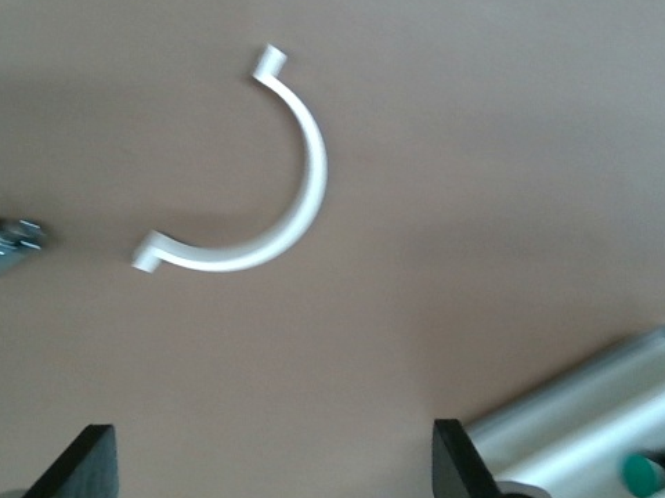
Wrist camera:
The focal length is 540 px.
To line up with the white curved strip, should the gripper sidestep left or right? -> right
Would the gripper's fingertips stop short of the white curved strip on a forward move of 10 centimeters? -> yes
